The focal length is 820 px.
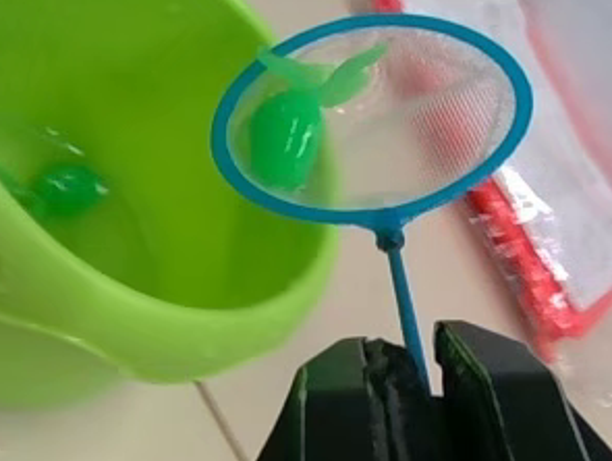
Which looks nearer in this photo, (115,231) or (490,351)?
(490,351)

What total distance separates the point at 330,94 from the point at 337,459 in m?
0.148

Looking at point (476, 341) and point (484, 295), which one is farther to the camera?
point (484, 295)

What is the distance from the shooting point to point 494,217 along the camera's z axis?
463 millimetres

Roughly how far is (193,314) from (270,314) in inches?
0.79

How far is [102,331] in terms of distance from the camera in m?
0.181

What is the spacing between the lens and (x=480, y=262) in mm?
457

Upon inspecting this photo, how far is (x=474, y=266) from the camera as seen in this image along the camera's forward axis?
1.481 ft

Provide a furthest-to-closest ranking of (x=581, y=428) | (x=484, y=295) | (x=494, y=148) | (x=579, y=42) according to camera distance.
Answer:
(x=579, y=42) > (x=484, y=295) > (x=494, y=148) > (x=581, y=428)

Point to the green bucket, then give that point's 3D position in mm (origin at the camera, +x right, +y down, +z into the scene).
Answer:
(61, 264), at (-51, 8, 174)

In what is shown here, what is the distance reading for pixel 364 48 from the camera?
0.209 metres

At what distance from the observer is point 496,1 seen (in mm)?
567

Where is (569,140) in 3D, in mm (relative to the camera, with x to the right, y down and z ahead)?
(176, -60, 542)

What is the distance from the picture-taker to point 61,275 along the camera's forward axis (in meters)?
0.174

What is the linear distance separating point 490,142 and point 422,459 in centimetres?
12.1

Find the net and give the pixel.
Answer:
(372, 119)

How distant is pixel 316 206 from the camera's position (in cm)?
18.0

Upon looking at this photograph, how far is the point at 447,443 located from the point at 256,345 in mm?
131

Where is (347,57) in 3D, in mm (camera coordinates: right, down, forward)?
(11, -43, 208)

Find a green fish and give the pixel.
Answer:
(291, 140)
